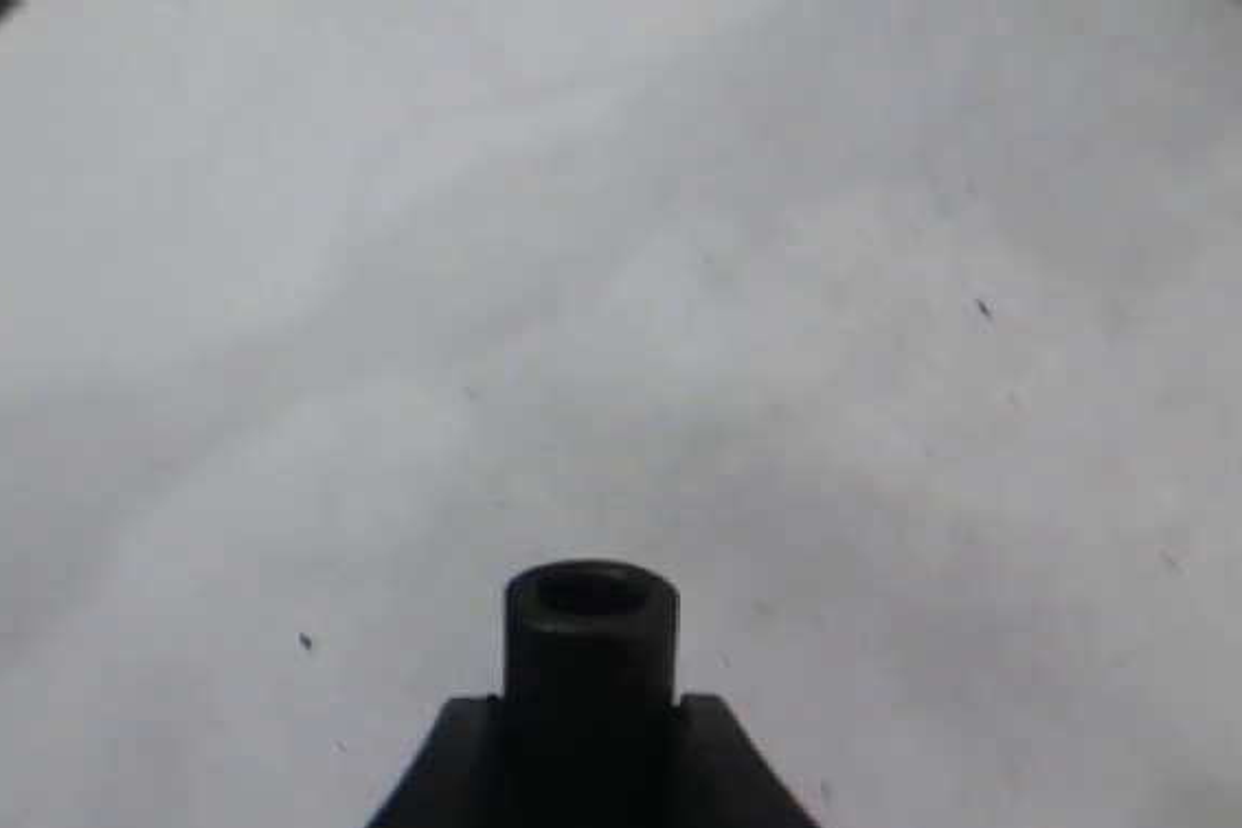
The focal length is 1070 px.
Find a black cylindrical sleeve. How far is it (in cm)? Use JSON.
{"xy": [589, 662], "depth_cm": 10.1}
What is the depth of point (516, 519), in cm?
26.5
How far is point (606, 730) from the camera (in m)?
0.103
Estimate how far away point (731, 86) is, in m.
0.301
